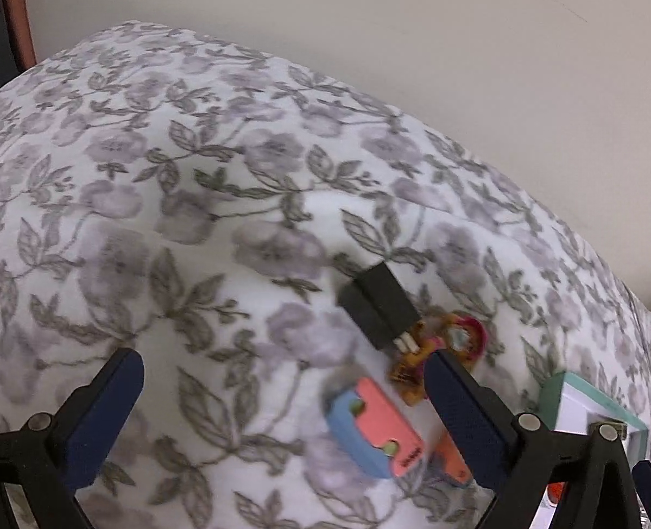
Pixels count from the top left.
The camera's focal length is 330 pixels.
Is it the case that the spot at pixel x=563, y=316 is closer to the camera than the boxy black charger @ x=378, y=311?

no

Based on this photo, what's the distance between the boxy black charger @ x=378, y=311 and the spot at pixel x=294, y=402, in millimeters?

81 millimeters

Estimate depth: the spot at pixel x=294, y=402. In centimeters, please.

20.6 centimeters

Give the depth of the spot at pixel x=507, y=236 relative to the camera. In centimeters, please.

33.3 centimeters

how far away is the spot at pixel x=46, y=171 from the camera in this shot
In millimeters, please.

245 millimeters

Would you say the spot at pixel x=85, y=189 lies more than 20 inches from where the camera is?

no

